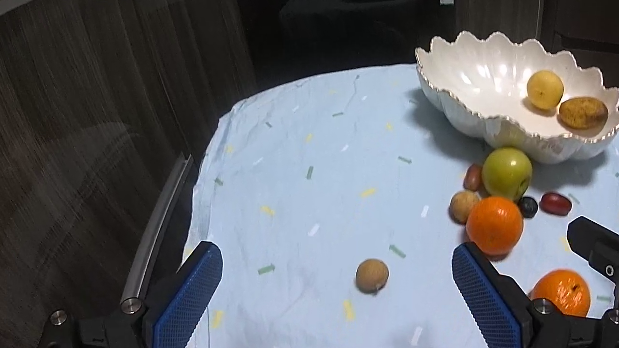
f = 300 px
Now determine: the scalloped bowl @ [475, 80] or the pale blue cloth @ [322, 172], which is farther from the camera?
The scalloped bowl.
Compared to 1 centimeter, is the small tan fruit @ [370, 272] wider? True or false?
true
